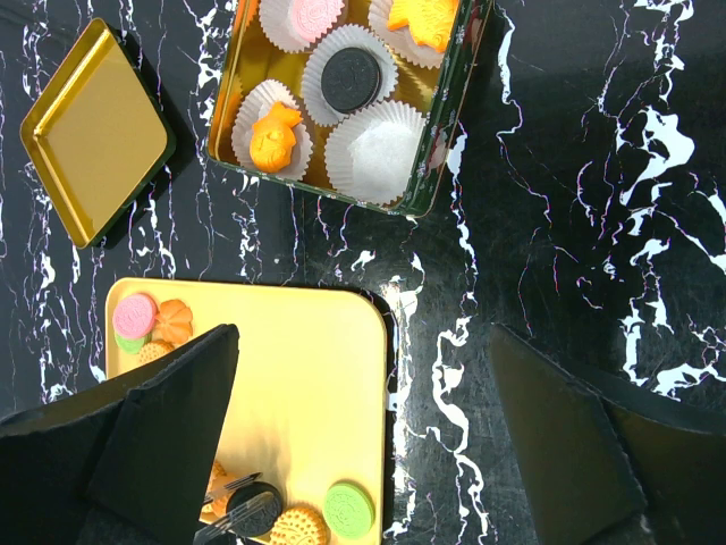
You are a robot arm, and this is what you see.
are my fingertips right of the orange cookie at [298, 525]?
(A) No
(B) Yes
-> (B) Yes
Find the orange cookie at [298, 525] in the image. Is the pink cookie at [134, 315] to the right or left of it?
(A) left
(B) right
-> (A) left
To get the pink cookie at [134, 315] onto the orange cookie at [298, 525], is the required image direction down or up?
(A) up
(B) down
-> (B) down
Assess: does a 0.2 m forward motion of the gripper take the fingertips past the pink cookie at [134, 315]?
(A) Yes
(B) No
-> (A) Yes
